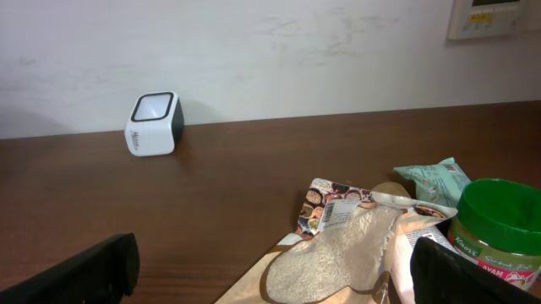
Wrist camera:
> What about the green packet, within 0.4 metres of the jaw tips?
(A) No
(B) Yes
B
